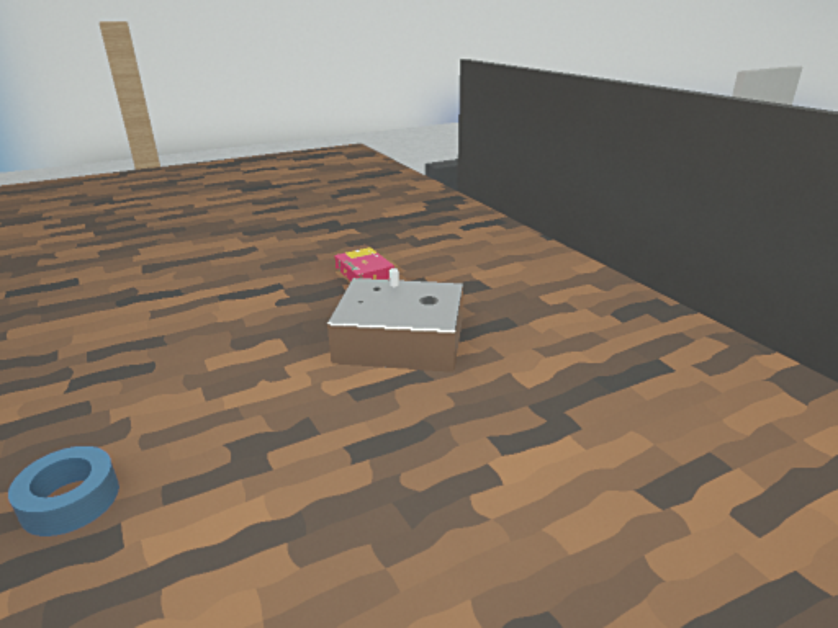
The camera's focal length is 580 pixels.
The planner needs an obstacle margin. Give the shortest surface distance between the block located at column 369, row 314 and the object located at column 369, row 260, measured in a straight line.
56 millimetres.
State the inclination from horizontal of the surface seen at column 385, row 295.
2°.
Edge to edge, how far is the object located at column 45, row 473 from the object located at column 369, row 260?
293 millimetres.
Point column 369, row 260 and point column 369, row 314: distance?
162 millimetres.
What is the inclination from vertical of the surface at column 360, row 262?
89°.
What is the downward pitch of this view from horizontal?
29°.
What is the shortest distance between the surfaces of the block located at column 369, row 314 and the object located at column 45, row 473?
173 millimetres.
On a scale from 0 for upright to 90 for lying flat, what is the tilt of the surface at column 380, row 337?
0°.
